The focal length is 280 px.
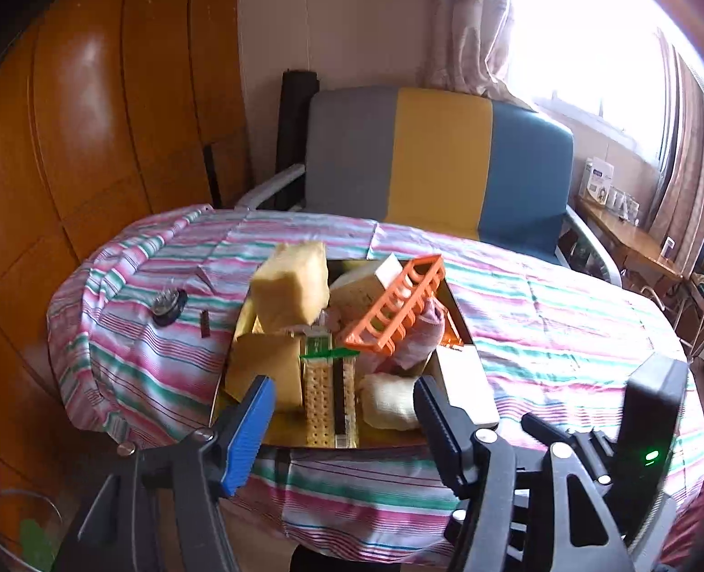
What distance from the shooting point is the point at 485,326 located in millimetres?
381

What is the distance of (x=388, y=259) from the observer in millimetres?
319

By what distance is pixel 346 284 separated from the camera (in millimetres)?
330

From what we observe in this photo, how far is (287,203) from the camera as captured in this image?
124.6cm

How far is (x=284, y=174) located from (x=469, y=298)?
0.89 metres

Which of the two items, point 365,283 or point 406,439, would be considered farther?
point 365,283

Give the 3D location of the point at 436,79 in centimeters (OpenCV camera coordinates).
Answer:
(36.0, -88.2, 90.6)

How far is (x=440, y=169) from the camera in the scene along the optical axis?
968 millimetres

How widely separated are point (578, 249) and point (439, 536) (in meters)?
1.49

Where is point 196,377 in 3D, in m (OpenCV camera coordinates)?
(-0.199, 0.114, 0.303)

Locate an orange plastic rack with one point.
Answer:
[395, 306]

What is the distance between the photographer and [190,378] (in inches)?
11.88

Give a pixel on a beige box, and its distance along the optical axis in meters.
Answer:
[465,383], 0.241 meters

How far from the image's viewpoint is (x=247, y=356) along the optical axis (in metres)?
0.26

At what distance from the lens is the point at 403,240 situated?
1.849 ft

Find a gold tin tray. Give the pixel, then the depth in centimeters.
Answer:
[285,428], 24.9 centimeters

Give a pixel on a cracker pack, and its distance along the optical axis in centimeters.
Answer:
(329, 393), 24.9 centimeters

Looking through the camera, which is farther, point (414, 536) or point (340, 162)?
point (340, 162)

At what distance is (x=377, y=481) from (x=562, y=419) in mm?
249

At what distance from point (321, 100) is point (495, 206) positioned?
2.739 ft

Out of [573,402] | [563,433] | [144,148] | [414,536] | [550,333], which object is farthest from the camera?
[144,148]

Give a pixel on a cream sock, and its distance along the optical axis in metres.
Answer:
(388,402), 0.234 metres
